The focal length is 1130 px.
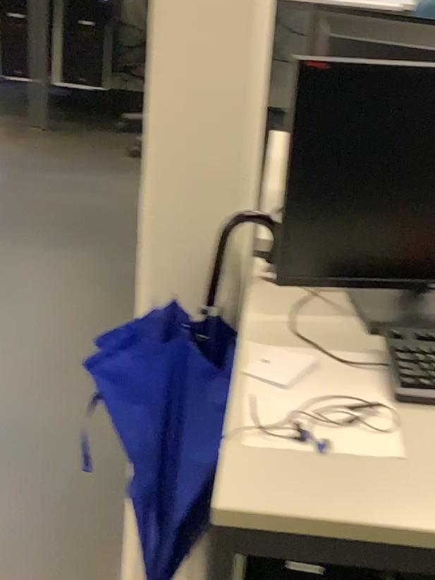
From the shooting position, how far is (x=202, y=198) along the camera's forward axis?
6.36 ft

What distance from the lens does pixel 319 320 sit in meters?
1.79

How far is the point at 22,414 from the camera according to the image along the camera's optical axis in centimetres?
289

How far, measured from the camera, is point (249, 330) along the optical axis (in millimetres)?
1747

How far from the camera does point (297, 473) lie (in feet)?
4.54

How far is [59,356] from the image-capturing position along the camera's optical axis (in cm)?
321

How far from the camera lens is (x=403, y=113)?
1704mm

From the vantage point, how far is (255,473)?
4.52 ft

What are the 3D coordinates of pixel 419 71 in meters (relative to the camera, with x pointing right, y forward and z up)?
(0.31, 1.70, 0.33)

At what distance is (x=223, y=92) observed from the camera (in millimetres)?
1868
